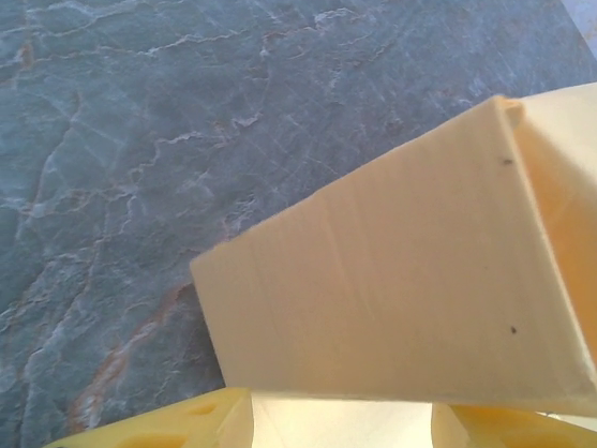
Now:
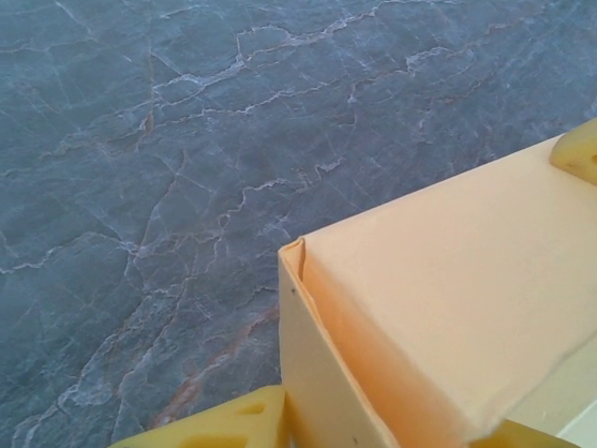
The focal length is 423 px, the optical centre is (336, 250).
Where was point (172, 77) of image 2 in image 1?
[51, 2]
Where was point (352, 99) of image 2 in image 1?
[264, 52]
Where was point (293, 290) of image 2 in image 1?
moved
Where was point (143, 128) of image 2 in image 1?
[20, 60]
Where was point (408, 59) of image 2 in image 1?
[316, 17]
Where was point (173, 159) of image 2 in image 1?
[65, 101]
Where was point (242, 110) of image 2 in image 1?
[146, 52]
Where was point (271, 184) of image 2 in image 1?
[187, 138]
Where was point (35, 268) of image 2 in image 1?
out of view
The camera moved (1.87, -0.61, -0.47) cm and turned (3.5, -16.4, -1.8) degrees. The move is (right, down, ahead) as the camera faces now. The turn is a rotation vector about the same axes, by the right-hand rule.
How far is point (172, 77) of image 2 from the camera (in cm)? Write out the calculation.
In image 1: (51, 2)
Lens distortion: small
Without the rotation = (51, 2) rotated by (-3.5, 16.4, 1.8) degrees = (214, 58)
Disparity in x = 214 - 172 = 42 px
Pixels from centre = 214 - 336 = -122 px
Depth = (focal length * move right - pixels from centre * move ahead) / disparity = (423 * 1.87 - (-122) * (-0.47)) / 42 = (791.01 - 57.34) / 42 = 733.67 / 42 = 17.5 cm
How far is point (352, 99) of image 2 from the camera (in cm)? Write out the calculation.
In image 1: (264, 52)
Lens distortion: small
Without the rotation = (264, 52) rotated by (-3.5, 16.4, 1.8) degrees = (392, 84)
Disparity in x = 392 - 352 = 40 px
Pixels from centre = 392 - 336 = 56 px
Depth = (focal length * move right - pixels from centre * move ahead) / disparity = (423 * 1.87 - 56 * (-0.47)) / 40 = (791.01 - (-26.32)) / 40 = 817.33 / 40 = 20.4 cm
